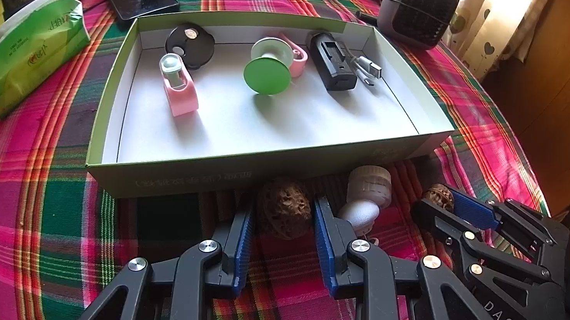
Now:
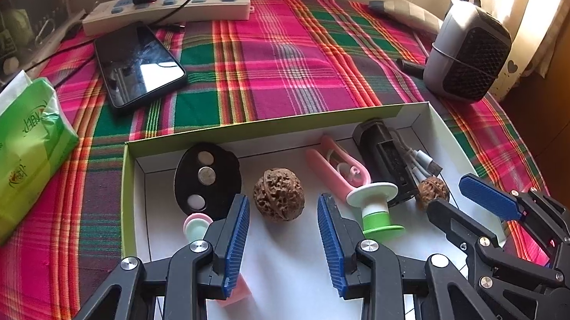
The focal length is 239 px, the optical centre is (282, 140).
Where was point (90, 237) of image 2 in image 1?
[85, 93]
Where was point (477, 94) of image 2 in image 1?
[429, 38]
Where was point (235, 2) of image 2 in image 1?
out of view
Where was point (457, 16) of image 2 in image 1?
out of view
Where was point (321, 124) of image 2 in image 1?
[271, 21]
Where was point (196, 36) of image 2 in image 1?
out of view
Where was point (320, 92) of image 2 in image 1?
hidden
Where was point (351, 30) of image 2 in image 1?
out of view
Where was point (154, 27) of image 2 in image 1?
out of view
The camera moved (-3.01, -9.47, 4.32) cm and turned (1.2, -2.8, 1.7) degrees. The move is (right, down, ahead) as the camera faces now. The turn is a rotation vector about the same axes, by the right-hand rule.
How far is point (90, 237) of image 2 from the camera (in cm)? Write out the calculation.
Same point in image 1: (85, 93)
Lens distortion: too large to triangulate
Depth ≈ 10.8 cm
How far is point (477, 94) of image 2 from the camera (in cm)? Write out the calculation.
Same point in image 1: (429, 38)
Lens distortion: too large to triangulate
Depth ≈ 24.2 cm
